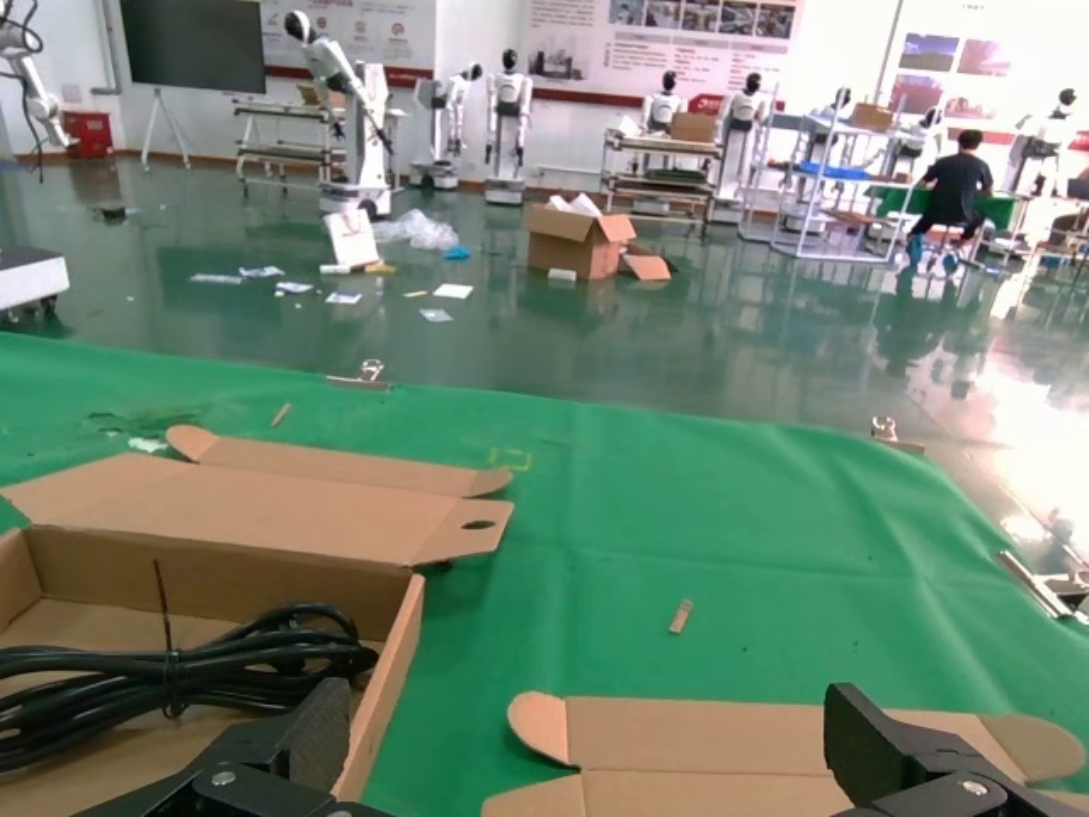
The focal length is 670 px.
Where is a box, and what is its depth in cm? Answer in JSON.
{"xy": [575, 242], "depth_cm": 412.7}
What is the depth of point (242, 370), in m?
0.74
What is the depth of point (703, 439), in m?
0.70
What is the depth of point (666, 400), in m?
2.77
